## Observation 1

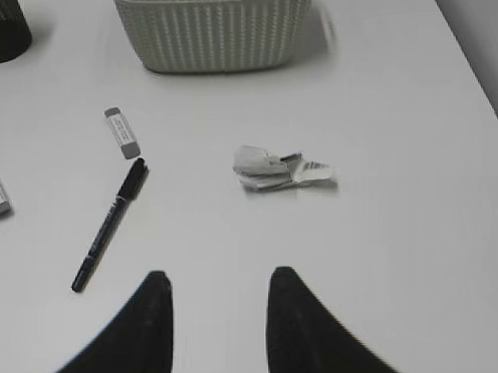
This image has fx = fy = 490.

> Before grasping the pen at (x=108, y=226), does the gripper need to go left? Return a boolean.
True
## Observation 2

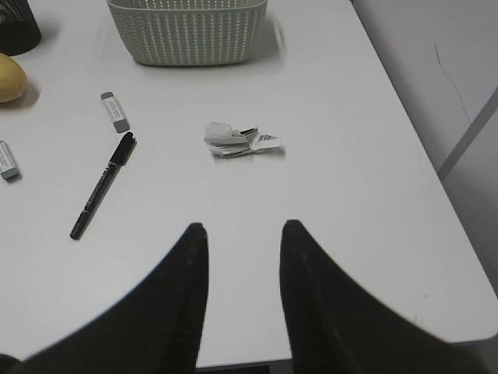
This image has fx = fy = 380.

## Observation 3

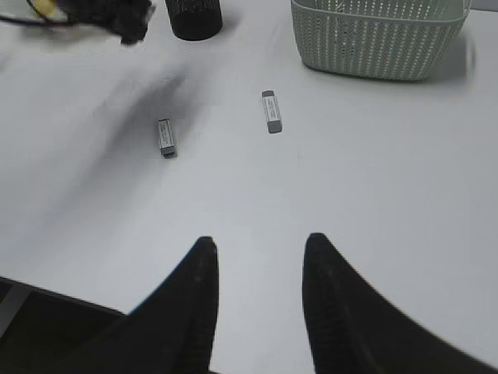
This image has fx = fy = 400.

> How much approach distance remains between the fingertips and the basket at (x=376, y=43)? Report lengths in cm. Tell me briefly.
37.3 cm.
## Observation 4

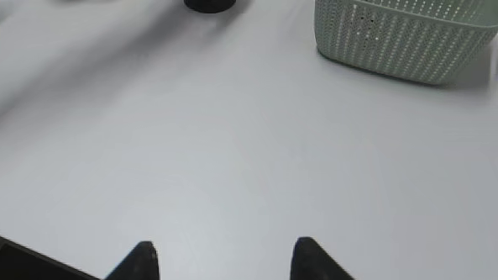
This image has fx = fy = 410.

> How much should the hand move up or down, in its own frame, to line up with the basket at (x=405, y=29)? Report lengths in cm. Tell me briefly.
About 4.4 cm up.
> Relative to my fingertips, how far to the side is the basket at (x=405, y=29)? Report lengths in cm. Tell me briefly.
Approximately 18.9 cm right.
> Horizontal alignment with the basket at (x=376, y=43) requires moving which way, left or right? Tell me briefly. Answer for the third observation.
Going by the photo, right.
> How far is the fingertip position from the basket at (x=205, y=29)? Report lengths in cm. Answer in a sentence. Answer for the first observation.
Distance is 39.7 cm.
